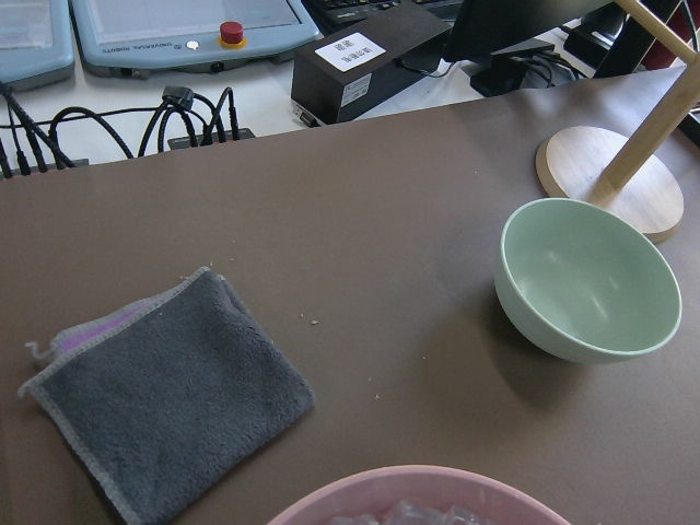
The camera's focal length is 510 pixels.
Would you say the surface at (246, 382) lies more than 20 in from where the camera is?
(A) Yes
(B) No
(B)
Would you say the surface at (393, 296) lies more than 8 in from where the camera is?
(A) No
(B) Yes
(B)
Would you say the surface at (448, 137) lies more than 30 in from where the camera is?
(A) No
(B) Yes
(A)
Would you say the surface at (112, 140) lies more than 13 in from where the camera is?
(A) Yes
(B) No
(A)
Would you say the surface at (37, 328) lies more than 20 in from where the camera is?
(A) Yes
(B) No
(B)
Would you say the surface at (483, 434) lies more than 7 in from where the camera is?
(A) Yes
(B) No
(A)
